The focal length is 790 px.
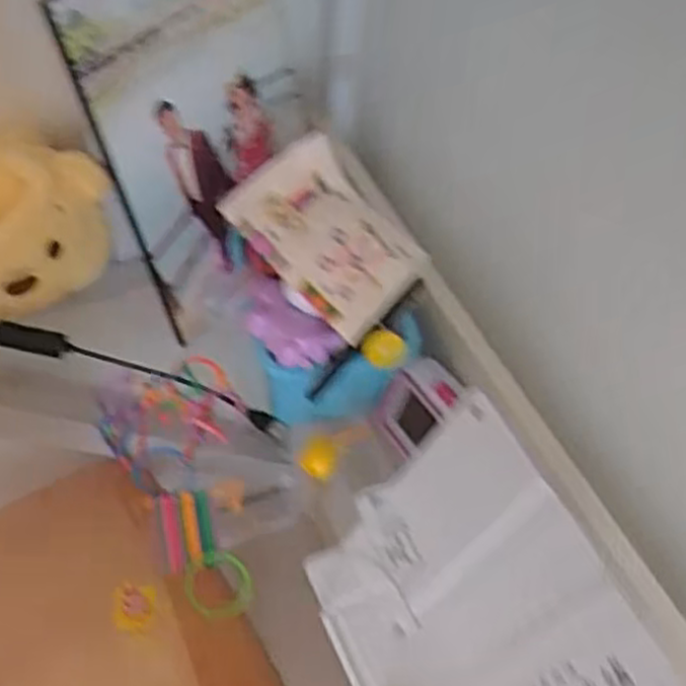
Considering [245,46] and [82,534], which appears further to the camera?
[82,534]

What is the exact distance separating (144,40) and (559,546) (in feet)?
1.449

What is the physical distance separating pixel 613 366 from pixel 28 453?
687 millimetres

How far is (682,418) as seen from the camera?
981 millimetres

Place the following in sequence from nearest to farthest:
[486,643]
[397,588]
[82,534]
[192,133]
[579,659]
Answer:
[579,659] < [486,643] < [397,588] < [192,133] < [82,534]

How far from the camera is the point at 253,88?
2.151ft

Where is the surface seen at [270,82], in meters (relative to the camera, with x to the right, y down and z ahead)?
(-0.061, -0.212, 0.664)

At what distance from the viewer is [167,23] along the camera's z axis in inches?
22.62

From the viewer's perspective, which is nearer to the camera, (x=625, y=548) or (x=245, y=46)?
(x=625, y=548)

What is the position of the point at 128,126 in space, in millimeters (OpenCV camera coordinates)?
(-159, -159, 584)

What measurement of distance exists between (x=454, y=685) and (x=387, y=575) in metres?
0.085

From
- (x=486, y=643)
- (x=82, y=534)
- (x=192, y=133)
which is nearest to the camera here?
(x=486, y=643)

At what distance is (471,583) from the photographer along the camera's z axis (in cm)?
49.1

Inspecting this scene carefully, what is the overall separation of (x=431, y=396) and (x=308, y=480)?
0.708 meters

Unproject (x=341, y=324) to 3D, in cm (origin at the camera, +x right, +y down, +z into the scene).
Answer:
(-0.1, -1.3, 58.4)

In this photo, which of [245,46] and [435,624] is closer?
[435,624]

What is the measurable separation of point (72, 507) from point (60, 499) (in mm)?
21

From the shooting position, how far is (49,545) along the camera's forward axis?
0.851m

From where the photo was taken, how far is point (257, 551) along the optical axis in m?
1.304

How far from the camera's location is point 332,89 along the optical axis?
0.703 metres

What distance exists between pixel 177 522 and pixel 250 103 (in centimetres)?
34.1

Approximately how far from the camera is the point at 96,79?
0.552m

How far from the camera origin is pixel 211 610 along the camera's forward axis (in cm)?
55.2
